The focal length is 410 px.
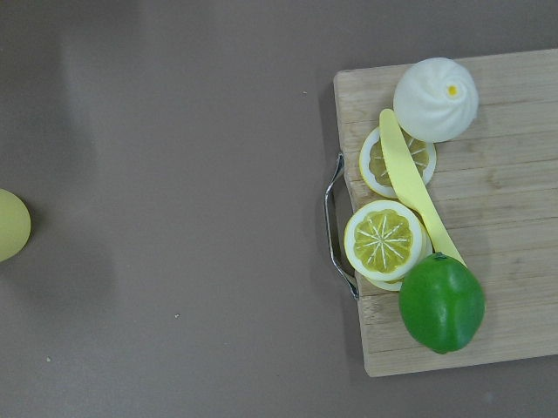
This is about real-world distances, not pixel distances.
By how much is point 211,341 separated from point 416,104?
24.0cm

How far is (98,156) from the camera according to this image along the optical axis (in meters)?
0.327

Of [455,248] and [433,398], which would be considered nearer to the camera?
[455,248]

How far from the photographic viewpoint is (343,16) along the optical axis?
32.7cm

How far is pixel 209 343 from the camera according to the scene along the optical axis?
0.330 metres

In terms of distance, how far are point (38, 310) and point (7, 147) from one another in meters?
0.134

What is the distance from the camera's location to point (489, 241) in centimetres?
31.7

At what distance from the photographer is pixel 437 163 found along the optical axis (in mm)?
315

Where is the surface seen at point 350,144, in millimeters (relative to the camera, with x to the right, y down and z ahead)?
(54, -51, 313)

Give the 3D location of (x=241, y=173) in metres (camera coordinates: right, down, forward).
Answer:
(-0.031, -0.031, 0.328)

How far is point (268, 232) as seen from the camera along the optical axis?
0.329m

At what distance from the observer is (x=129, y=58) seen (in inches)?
12.83

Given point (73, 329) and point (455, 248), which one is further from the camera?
point (73, 329)

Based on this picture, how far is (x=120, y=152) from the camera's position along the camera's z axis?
1.072 ft

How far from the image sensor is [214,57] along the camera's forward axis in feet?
1.071

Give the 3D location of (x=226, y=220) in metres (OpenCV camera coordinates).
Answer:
(-0.043, 0.008, 0.328)

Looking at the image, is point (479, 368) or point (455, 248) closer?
point (455, 248)

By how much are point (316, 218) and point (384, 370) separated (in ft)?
0.430

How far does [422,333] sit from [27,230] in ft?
1.010

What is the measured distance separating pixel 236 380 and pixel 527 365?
238 mm

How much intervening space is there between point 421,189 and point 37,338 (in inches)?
12.86
